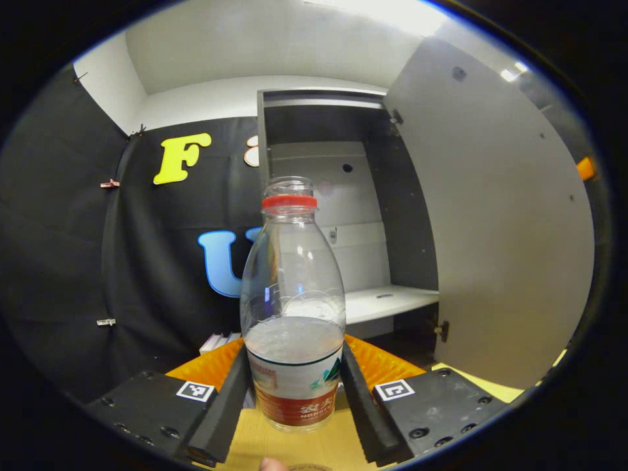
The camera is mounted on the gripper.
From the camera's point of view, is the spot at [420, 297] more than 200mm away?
Yes.
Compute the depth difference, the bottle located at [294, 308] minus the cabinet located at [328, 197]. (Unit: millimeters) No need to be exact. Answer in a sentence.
I'd say -595mm.
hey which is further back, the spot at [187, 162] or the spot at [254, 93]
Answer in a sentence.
That's the spot at [254, 93].
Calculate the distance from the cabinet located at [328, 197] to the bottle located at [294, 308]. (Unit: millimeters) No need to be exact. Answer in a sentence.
It comes to 625mm.
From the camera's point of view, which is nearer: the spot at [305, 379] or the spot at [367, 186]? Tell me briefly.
The spot at [305, 379], by the look of it.
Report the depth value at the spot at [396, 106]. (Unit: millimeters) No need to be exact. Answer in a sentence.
It's about 442mm away.
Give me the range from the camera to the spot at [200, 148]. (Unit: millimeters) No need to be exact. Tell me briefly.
836mm, roughly.
